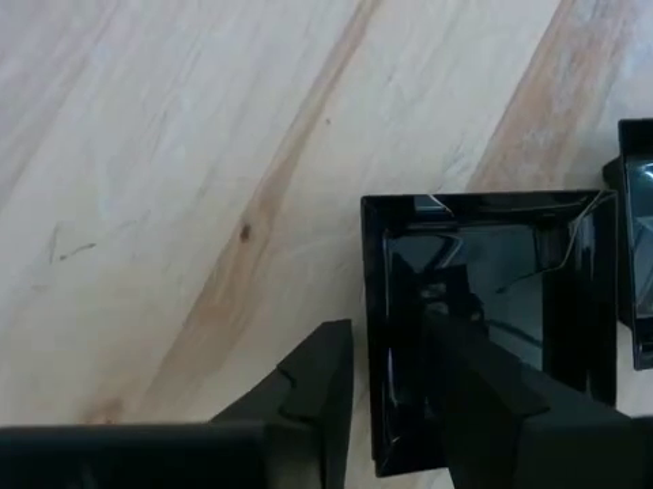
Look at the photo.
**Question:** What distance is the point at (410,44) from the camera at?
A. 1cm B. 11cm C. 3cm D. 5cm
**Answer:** B

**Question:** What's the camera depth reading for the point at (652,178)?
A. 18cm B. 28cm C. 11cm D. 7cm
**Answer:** C

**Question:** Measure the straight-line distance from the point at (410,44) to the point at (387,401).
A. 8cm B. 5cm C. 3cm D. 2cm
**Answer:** A

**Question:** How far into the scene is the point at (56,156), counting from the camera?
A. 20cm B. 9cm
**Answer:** B

